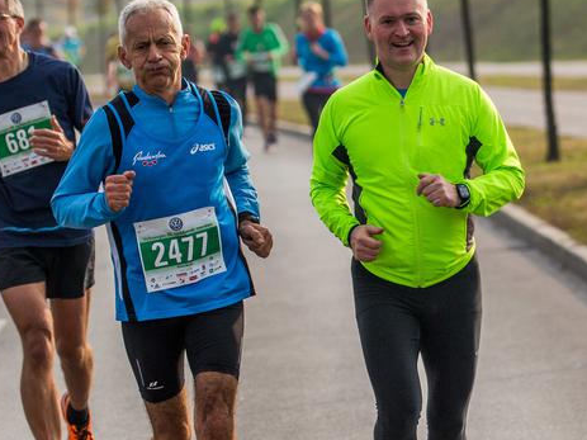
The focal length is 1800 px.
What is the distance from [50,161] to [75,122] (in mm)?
265

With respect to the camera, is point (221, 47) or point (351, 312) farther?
point (221, 47)

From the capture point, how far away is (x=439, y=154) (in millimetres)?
5554

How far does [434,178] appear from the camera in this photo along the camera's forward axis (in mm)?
5337

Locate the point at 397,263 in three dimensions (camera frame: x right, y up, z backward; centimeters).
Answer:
(32, -13, -555)

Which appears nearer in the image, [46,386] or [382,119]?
[382,119]

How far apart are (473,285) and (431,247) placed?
21 centimetres

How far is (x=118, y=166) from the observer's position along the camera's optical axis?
18.9 feet

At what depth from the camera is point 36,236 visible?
23.2 ft

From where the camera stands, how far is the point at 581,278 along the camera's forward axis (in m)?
12.4

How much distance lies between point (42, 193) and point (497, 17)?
2402 inches

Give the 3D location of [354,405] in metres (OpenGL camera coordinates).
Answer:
(0.29, -0.89, -8.61)

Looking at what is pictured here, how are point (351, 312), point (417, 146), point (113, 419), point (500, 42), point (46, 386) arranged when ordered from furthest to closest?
point (500, 42) → point (351, 312) → point (113, 419) → point (46, 386) → point (417, 146)

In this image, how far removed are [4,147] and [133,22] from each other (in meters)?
1.62

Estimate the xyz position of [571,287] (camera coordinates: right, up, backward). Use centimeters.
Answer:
(188, -45, -1210)

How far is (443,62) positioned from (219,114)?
181 feet

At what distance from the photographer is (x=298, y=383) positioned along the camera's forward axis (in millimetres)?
9227

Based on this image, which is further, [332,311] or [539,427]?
[332,311]

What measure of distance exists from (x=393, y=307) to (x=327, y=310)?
6.21 meters

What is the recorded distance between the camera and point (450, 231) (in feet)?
18.2

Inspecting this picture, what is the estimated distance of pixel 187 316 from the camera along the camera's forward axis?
570 centimetres

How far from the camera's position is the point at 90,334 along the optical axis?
11330 millimetres

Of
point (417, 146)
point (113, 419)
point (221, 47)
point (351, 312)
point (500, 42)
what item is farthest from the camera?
point (500, 42)
